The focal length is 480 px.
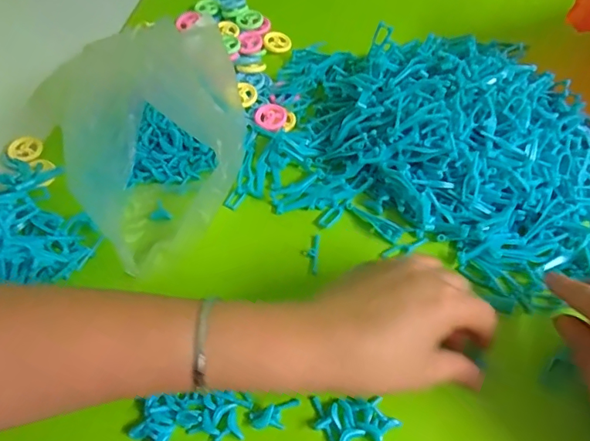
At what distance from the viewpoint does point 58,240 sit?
37.6 cm

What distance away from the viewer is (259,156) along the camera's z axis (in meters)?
0.424

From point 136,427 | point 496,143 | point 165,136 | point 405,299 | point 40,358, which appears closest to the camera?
point 40,358

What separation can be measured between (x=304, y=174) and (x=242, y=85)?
108 millimetres

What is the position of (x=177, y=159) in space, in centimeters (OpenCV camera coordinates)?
(-10.3, -5.3, 41.8)

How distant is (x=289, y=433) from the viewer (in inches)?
12.33

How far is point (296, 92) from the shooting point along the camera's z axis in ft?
1.500

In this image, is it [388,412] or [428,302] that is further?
[388,412]

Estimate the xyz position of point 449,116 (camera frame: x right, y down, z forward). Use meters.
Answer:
(0.121, -0.082, 0.377)

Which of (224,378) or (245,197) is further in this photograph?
(245,197)

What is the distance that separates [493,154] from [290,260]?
0.579ft

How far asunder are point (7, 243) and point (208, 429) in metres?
0.190

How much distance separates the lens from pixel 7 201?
0.339m

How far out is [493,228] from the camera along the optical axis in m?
0.366

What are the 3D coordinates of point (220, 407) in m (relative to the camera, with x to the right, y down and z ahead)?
(-0.049, 0.123, 0.315)

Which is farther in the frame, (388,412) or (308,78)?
(308,78)

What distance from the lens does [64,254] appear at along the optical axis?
367mm

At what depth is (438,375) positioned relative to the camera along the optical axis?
0.949 ft

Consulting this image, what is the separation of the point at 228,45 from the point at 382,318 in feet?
1.106

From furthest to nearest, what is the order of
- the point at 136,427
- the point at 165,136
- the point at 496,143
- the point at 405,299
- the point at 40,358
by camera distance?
the point at 165,136 > the point at 496,143 > the point at 136,427 > the point at 405,299 > the point at 40,358

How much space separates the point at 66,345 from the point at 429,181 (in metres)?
0.274

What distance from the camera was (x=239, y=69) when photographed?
466 millimetres

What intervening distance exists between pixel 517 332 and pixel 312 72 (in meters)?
0.286
